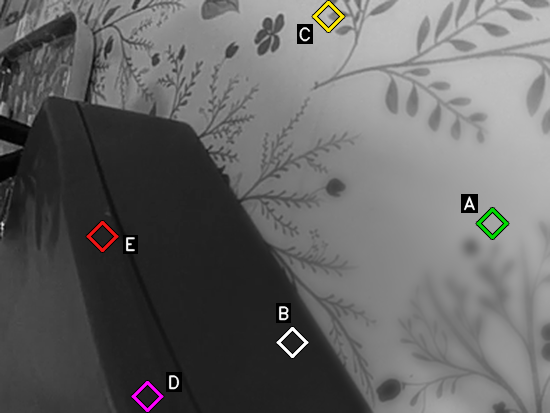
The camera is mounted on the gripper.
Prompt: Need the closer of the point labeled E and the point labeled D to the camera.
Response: The point labeled D.

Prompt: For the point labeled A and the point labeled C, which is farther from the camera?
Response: The point labeled C.

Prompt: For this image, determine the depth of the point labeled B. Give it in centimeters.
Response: ~12.9 centimeters.

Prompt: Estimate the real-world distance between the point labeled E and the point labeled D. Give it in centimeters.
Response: ~5.1 centimeters.

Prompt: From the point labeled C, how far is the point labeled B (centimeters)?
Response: ~10.5 centimeters.

